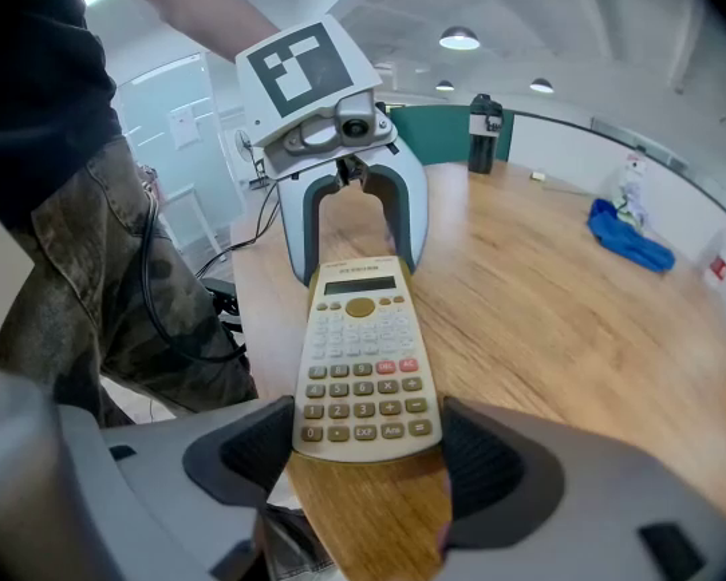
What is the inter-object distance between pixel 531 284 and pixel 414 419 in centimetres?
17.3

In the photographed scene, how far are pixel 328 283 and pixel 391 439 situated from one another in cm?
9.9

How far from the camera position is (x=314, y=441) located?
0.247ft

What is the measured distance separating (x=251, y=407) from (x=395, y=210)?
0.573 feet

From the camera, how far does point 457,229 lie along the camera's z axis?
24.1 cm

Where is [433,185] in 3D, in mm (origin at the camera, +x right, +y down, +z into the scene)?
(148, -225, 391)

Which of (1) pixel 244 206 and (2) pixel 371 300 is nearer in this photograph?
(2) pixel 371 300

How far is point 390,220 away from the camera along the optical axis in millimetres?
195

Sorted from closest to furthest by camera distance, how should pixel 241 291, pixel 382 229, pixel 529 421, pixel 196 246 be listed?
pixel 529 421
pixel 241 291
pixel 382 229
pixel 196 246

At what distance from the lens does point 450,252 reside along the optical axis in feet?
0.674

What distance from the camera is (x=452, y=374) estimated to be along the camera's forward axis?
0.112 meters

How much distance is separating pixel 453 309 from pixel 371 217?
0.623 feet

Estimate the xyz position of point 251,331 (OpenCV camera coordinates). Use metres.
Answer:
(-0.093, 0.033, 0.153)

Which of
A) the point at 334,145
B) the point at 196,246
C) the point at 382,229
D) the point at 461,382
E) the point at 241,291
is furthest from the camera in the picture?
the point at 196,246

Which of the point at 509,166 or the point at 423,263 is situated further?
the point at 509,166

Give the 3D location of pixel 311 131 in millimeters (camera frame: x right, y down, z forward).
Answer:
(-39, -119, 129)

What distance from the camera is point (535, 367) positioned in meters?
0.105

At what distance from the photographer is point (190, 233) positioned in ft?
7.116

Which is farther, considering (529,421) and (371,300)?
(371,300)

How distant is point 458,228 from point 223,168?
3.006 m

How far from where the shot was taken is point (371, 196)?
0.355 meters

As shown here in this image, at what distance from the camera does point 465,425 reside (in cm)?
5.9

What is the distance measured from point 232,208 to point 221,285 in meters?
2.891
